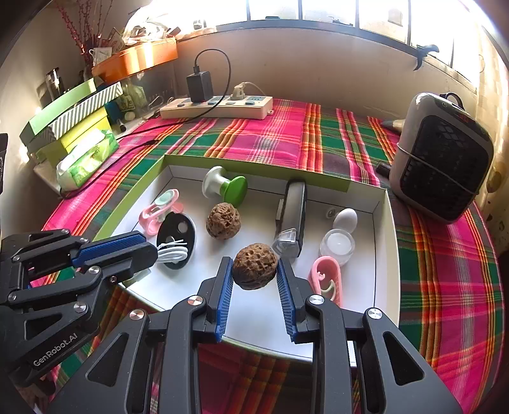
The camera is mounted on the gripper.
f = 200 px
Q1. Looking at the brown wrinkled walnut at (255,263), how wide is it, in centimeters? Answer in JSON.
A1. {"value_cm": 2.5}

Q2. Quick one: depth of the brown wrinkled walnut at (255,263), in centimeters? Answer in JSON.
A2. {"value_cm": 10.7}

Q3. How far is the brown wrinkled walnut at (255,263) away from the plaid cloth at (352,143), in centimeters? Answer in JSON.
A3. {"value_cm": 26.9}

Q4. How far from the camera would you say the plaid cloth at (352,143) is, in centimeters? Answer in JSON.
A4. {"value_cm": 27.2}

